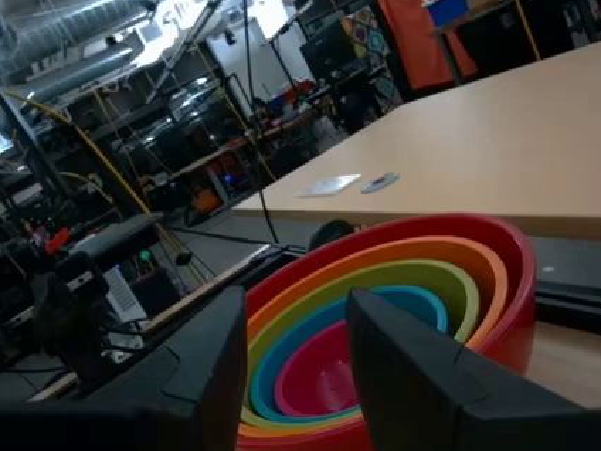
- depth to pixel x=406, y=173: 34.0 in
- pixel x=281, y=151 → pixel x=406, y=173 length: 165.2 in
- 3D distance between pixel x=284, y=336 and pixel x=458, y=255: 6.1 in
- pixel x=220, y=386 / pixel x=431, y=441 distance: 1.3 in
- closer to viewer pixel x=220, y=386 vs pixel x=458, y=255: Pixel x=220, y=386
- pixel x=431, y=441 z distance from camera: 2.8 in
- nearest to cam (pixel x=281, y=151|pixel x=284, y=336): Pixel x=284, y=336
